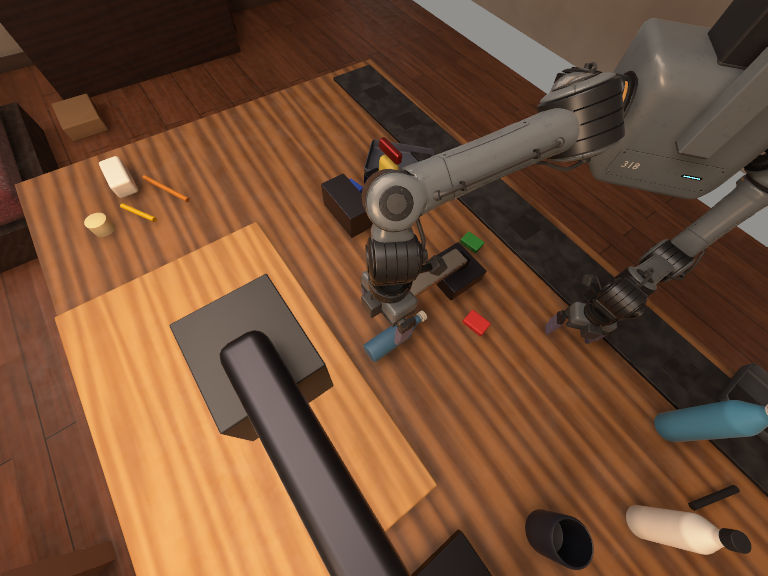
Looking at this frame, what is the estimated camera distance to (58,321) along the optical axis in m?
0.840

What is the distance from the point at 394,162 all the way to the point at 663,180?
645 millimetres

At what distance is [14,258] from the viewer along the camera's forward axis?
5.681ft

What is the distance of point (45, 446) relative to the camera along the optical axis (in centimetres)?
139.4

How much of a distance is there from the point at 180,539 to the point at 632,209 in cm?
269.5

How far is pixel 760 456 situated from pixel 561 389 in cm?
45.0

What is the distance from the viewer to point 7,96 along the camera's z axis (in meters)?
2.382

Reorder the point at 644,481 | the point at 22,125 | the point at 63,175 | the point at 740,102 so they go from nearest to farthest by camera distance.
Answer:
the point at 740,102 < the point at 644,481 < the point at 63,175 < the point at 22,125

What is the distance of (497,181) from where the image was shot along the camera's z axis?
1145 millimetres

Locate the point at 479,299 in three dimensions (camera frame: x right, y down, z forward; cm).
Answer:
(26.7, 3.2, 94.4)

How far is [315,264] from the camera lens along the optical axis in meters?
0.970

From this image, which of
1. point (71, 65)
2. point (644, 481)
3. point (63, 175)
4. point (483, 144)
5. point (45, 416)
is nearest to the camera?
point (483, 144)

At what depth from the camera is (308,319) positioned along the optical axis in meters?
0.876

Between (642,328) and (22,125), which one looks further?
(22,125)

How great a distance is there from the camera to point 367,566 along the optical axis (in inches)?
9.93

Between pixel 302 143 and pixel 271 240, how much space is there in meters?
0.425

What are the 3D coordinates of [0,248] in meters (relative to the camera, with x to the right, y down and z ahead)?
(-1.883, -0.194, 1.660)

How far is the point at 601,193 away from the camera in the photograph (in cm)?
222.8

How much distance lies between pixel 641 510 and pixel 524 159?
75.3cm

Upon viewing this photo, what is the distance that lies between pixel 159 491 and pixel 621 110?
102.2 cm

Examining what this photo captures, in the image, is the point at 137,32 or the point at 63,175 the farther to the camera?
the point at 137,32

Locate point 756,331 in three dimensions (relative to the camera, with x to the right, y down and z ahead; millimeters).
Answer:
(1991, 233, 1807)

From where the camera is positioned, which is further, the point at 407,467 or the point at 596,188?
the point at 596,188
